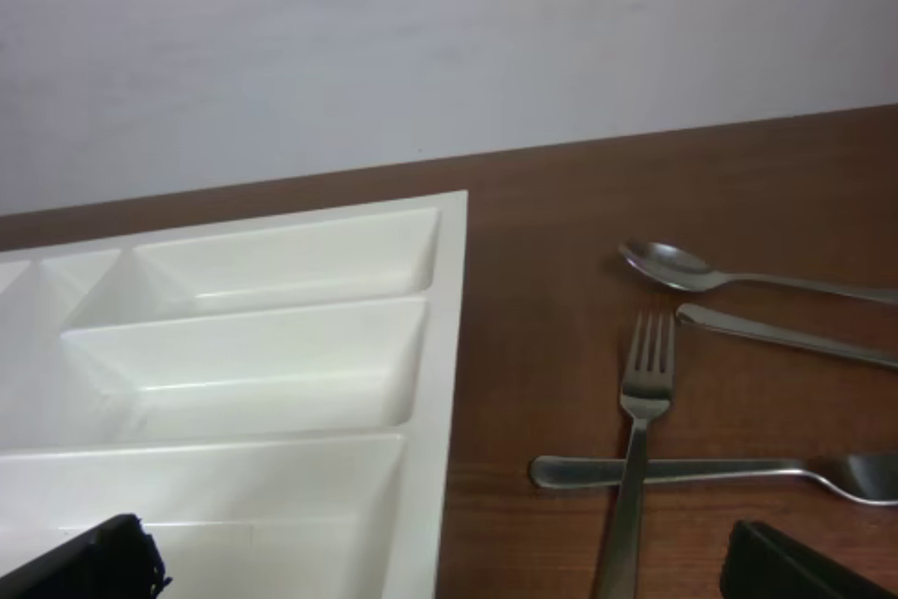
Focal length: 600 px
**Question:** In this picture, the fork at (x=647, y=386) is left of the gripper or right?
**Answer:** The side of the gripper that the fork at (x=647, y=386) is on is the right.

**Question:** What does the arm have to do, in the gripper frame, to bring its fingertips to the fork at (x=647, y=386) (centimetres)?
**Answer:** The TCP reaches the fork at (x=647, y=386) after a tool-frame translation of 11.7 centimetres right, 9.7 centimetres down and 21.9 centimetres forward.

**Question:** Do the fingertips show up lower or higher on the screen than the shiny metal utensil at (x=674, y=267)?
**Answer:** In the photo, the fingertips appear lower than the shiny metal utensil at (x=674, y=267).

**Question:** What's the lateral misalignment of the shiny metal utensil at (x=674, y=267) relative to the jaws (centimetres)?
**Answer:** The lateral shift required before the jaws line up with the shiny metal utensil at (x=674, y=267) is 15.6 centimetres right.

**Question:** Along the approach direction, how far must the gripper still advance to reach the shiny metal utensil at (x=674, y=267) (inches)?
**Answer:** Measured along the approach axis, the fingertips are short of the shiny metal utensil at (x=674, y=267) by 12.0 inches.

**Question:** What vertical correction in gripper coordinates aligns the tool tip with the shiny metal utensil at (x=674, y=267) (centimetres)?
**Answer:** In the gripper's own frame, the vertical correction needed to align with the shiny metal utensil at (x=674, y=267) is 5.5 centimetres down.

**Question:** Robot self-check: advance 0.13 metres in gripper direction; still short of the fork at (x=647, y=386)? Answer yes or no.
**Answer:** Yes.

